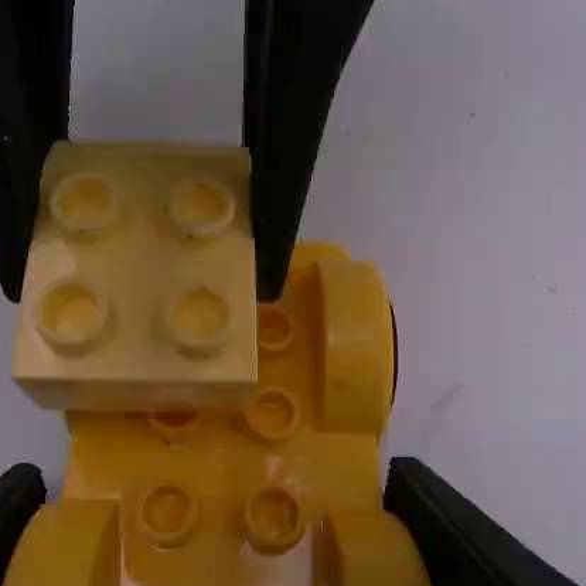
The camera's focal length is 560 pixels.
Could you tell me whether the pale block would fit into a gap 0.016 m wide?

no

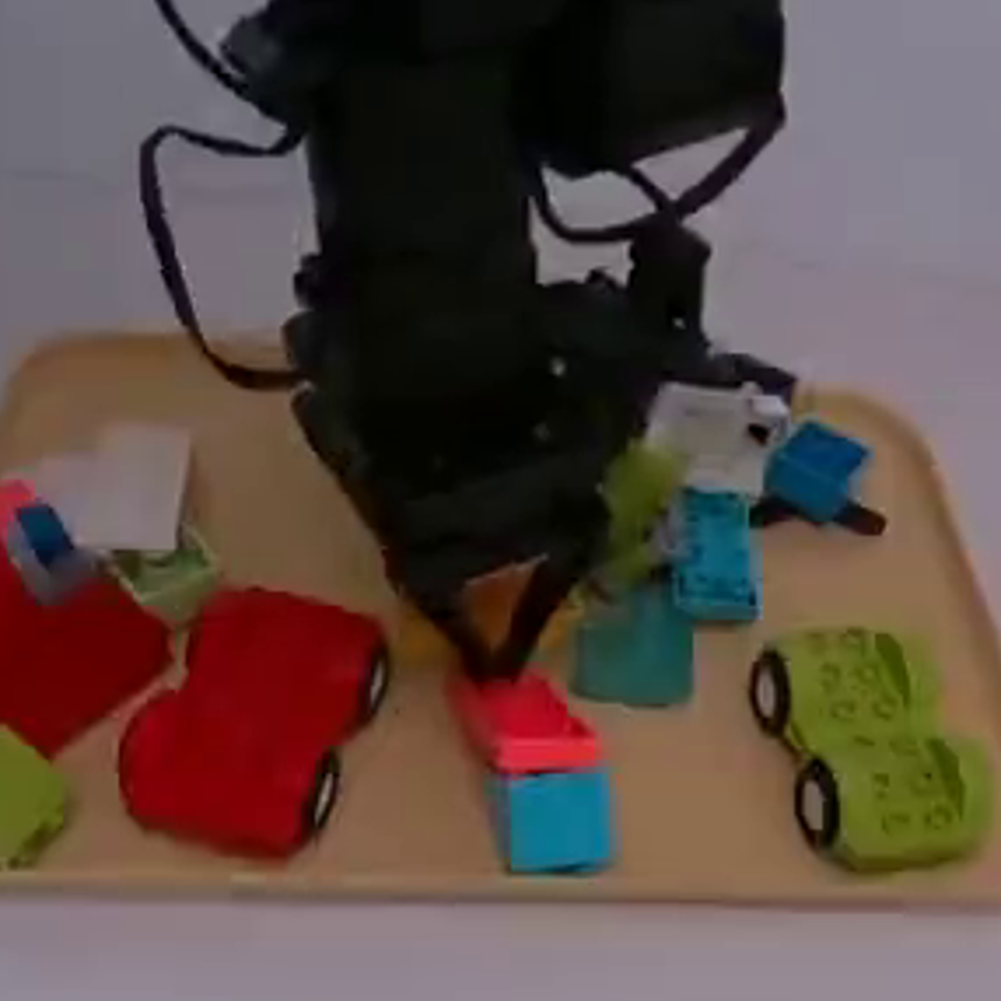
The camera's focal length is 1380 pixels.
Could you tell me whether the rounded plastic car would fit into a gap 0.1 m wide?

yes

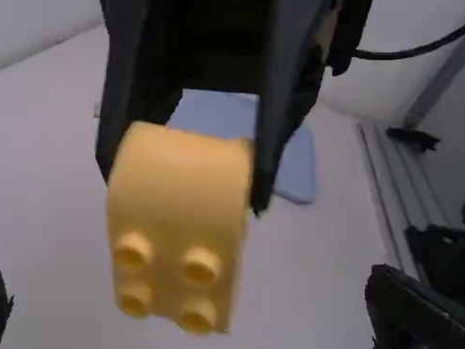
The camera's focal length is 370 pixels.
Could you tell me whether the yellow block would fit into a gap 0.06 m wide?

yes

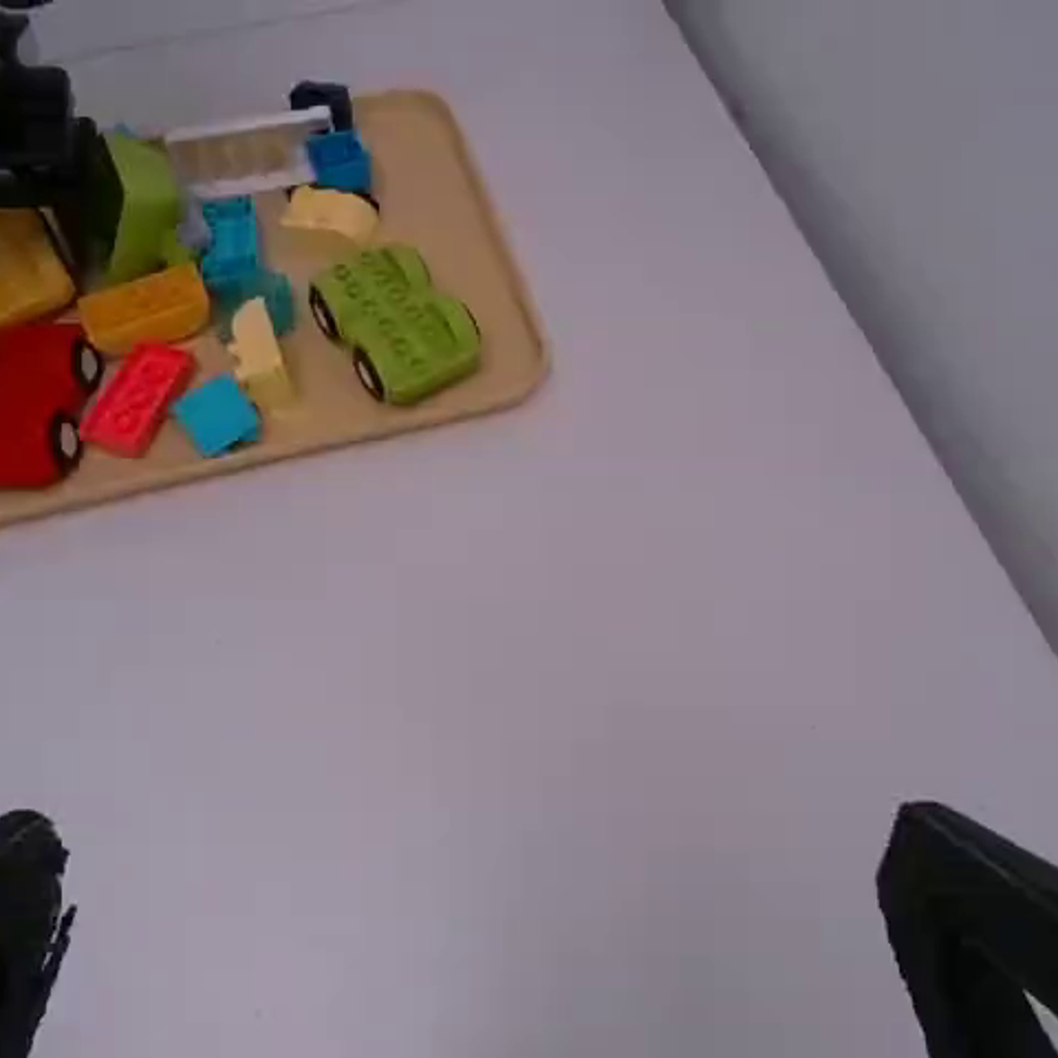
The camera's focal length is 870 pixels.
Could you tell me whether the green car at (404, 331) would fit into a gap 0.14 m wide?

yes

